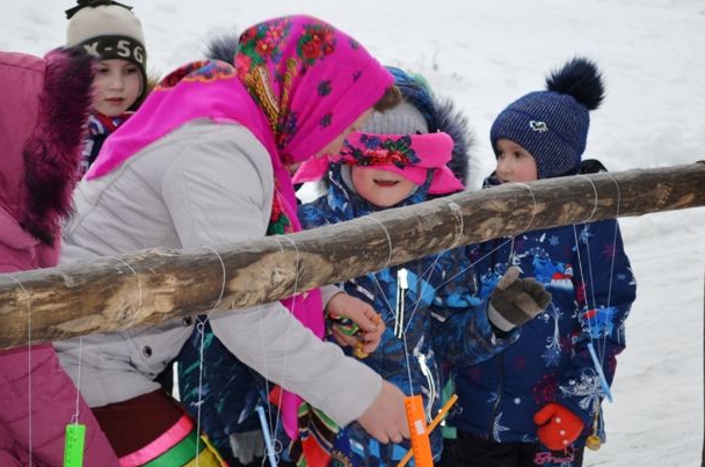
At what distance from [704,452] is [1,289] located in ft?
7.74

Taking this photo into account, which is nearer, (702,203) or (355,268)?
(355,268)

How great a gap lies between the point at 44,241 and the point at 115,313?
1.03ft

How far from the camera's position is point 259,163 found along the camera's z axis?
94.7 inches

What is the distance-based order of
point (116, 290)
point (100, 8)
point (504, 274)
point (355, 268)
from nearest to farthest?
point (116, 290), point (355, 268), point (504, 274), point (100, 8)

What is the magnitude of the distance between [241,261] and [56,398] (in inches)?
17.3

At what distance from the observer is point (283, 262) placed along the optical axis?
2362 mm

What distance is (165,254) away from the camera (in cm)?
219

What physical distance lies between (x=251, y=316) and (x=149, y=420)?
36 centimetres

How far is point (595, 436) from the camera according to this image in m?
3.32

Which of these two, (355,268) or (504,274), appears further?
(504,274)

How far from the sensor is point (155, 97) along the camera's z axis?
8.35ft

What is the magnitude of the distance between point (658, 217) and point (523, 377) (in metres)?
4.47

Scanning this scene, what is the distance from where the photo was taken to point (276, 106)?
2552mm

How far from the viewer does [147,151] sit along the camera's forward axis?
7.90 ft

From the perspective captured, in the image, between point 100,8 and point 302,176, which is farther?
point 100,8

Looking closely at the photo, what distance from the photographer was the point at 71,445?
6.98 feet

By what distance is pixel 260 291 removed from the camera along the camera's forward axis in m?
2.31

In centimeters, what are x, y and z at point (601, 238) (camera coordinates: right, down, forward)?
(70, 1, 332)

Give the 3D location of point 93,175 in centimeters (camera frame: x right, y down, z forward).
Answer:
(-56, -13, 254)

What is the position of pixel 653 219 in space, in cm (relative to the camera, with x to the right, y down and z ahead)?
(190, -9, 741)

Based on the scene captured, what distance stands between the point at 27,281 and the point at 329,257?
72cm

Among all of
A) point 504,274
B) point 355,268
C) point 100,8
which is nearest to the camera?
point 355,268
